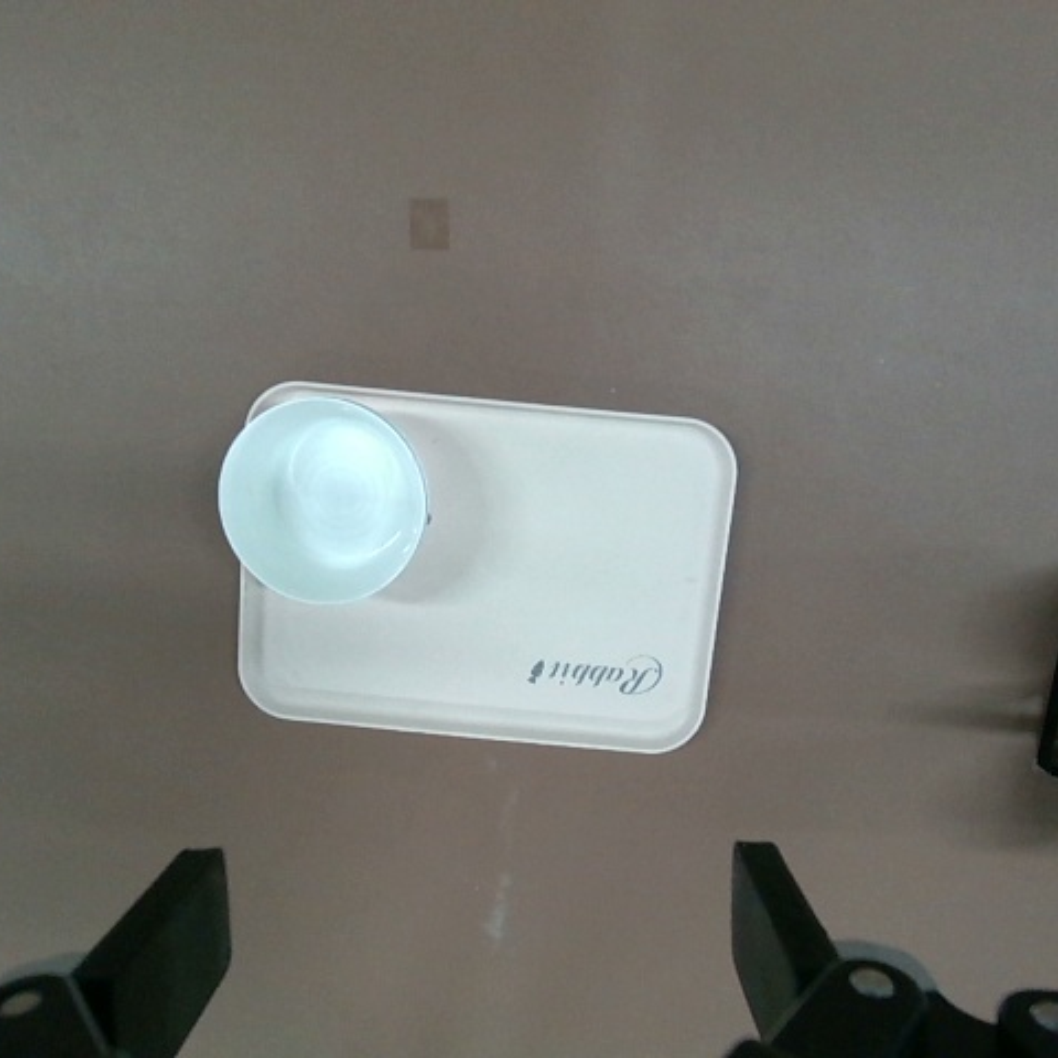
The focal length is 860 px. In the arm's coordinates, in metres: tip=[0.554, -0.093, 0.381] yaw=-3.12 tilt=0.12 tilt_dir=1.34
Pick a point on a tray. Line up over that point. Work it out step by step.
Tray: pixel (576, 552)
Where the gripper would land: (539, 515)
Error right in the image ~ 0.023 m
Error up in the image ~ -0.024 m
Image right, in the arm's axes = (cos(yaw), sin(yaw)) = (cos(-3.12), sin(-3.12)) = (-1.000, -0.022)
Image up, in the arm's axes = (-sin(yaw), cos(yaw)) = (0.022, -1.000)
Move = error right * image right + error up * image up = 0.023 * (-1.000, -0.022) + (-0.024) * (0.022, -1.000) = (-0.024, 0.023) m
Goal = tip + move = (0.554, -0.093) + (-0.024, 0.023) = (0.530, -0.070) m
Length of the move = sqrt((-0.024)**2 + 0.023**2) = 0.033 m
Lined up to begin with (within 0.02 m)? 0.033 >= 0.02, so no
